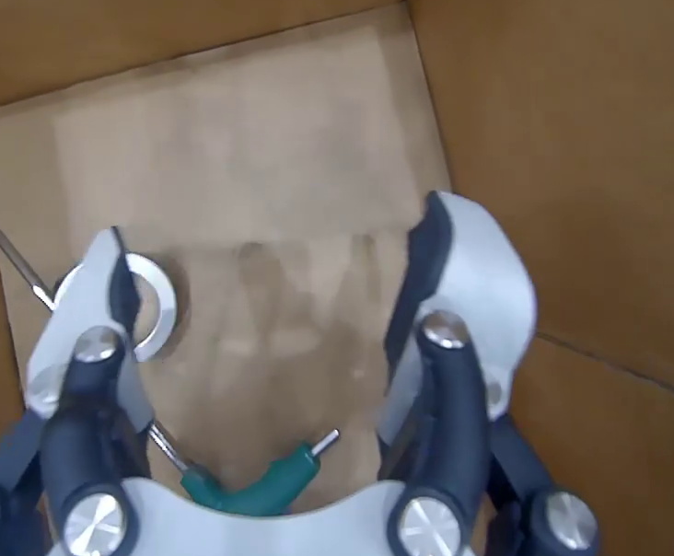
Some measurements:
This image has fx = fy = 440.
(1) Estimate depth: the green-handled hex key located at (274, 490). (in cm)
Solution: Measured from the camera, the green-handled hex key located at (274, 490) is 19 cm away.
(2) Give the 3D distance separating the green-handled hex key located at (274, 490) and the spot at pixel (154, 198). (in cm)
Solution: From the green-handled hex key located at (274, 490) to the spot at pixel (154, 198) it is 14 cm.
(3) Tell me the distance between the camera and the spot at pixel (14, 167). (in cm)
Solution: The spot at pixel (14, 167) lies at roughly 19 cm from the camera.
